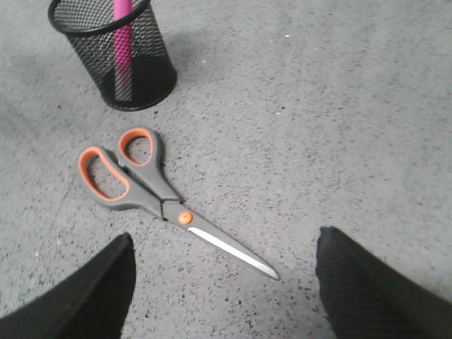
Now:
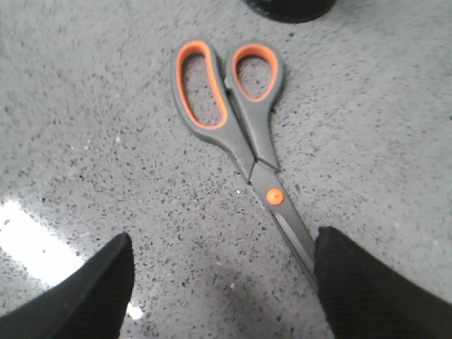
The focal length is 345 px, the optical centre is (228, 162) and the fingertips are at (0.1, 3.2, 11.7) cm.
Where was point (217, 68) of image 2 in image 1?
[110, 158]
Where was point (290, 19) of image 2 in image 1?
[151, 103]
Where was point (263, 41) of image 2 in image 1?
[137, 125]
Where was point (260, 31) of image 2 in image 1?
[134, 121]
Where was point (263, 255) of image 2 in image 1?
[197, 262]
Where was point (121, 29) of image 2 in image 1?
[35, 168]
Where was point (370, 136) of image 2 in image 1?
[235, 146]
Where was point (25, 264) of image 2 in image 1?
out of view
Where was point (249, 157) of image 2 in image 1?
[155, 202]
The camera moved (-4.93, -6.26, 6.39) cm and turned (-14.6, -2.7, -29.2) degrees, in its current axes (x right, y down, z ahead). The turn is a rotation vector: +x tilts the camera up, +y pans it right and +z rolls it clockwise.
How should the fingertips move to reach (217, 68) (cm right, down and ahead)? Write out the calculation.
Same point in image 1: (110, 158)
Lens distortion: small
With the camera's turn undone = (110, 158) rotated by (14.6, 2.7, 29.2) degrees = (161, 16)
Disparity in x = 161 - 217 = -56 px
Pixels from centre = 161 - 228 = -67 px
Depth = (focal length * move right - pixels from centre * move ahead) / disparity = (345 * (-4.93) - (-67) * 6.39) / (-56) = (-1700.85 - (-428.13)) / (-56) = -1272.72 / (-56) = 22.7 cm
Right of the camera = (x - centre x) * depth / focal length = (217 - 228) * 22.7 / 345 = -0.7 cm
Down from the camera = (y - centre y) * depth / focal length = (68 - 162) * 22.7 / 345 = -6.2 cm
Offset = (right, down, depth) - fingertips = (-0.7, -6.2, 22.7) - (0.1, 3.2, 11.7) = (-0.8, -9.4, 11.0) cm
Between the fingers? no
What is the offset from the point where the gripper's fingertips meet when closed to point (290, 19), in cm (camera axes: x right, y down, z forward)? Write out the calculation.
Same point in image 1: (151, 103)
Lens distortion: small
With the camera's turn undone = (151, 103) rotated by (14.6, 2.7, 29.2) degrees = (226, -19)
Disparity in x = 226 - 290 = -64 px
Pixels from centre = 226 - 228 = -2 px
Depth = (focal length * move right - pixels from centre * move ahead) / disparity = (345 * (-4.93) - (-2) * 6.39) / (-64) = (-1700.85 - (-12.78)) / (-64) = -1688.07 / (-64) = 26.4 cm
Right of the camera = (x - centre x) * depth / focal length = (290 - 228) * 26.4 / 345 = 4.7 cm
Down from the camera = (y - centre y) * depth / focal length = (19 - 162) * 26.4 / 345 = -10.9 cm
Offset = (right, down, depth) - fingertips = (4.7, -10.9, 26.4) - (0.1, 3.2, 11.7) = (4.6, -14.1, 14.7) cm
Between the fingers? no
